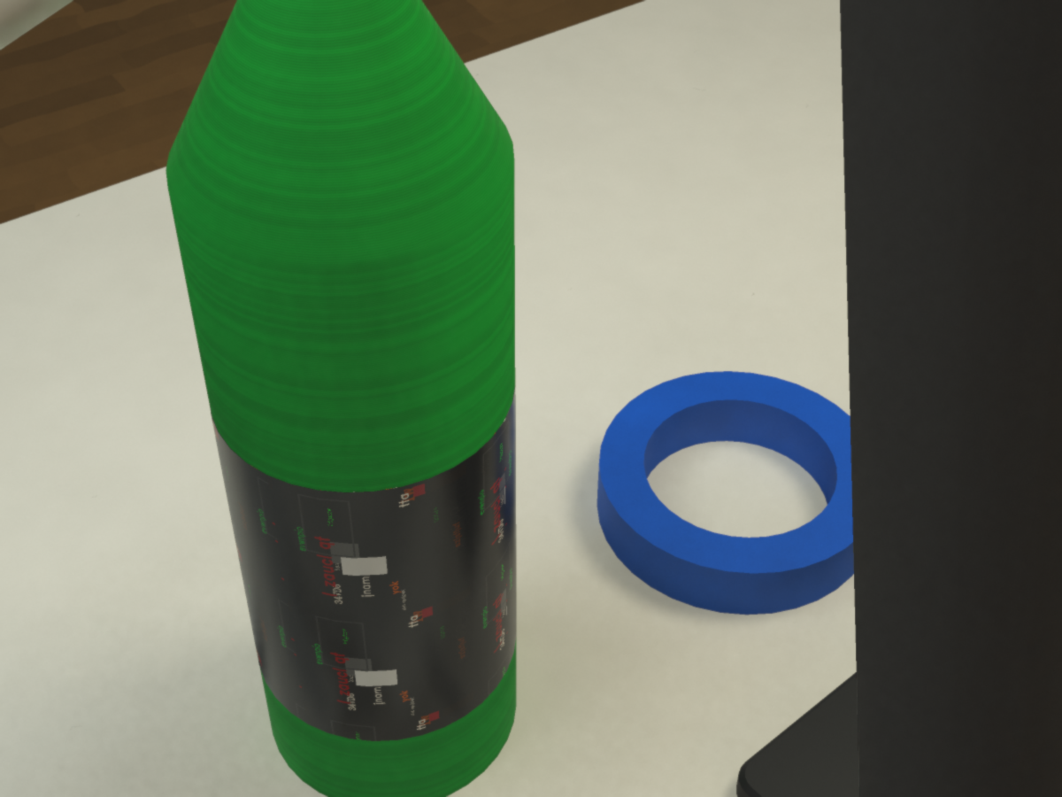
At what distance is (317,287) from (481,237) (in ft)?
0.141

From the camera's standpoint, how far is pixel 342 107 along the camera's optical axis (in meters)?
0.344

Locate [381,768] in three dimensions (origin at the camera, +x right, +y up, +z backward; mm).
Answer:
(-49, -121, -494)

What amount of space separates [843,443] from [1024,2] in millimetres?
481

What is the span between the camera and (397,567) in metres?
0.428

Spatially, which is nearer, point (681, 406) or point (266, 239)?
point (266, 239)

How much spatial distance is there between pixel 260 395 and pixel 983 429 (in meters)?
0.251

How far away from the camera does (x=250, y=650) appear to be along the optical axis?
1.836 ft

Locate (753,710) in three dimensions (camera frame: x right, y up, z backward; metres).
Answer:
(0.080, -0.112, -0.541)

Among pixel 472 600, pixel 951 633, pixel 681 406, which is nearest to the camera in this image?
pixel 951 633

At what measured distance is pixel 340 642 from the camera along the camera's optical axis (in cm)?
45.0

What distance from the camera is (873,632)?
0.205 m

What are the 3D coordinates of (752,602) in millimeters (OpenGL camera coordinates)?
(83, -77, -568)

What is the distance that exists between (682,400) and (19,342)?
302 millimetres

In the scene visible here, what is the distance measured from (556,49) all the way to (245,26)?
55.0 centimetres

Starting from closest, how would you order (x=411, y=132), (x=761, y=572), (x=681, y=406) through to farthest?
1. (x=411, y=132)
2. (x=761, y=572)
3. (x=681, y=406)

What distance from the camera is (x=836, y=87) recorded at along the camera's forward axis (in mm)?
849

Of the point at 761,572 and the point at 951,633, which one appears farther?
the point at 761,572

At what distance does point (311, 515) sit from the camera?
414mm

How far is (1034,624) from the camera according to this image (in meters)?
0.184

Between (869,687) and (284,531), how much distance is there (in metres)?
0.240

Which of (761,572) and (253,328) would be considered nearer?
(253,328)

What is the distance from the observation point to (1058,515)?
0.568ft
